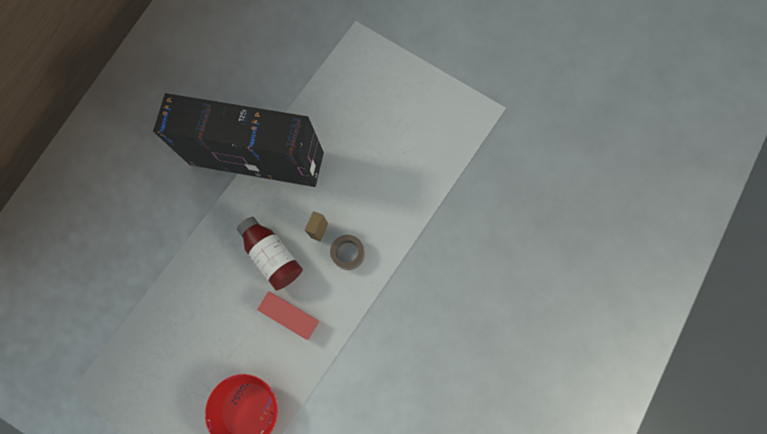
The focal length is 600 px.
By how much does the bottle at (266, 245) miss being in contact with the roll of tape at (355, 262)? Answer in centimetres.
4.2
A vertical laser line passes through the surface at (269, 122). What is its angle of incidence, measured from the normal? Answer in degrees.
0
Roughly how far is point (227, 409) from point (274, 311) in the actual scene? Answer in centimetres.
14.3
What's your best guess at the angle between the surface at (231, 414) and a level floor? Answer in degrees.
0
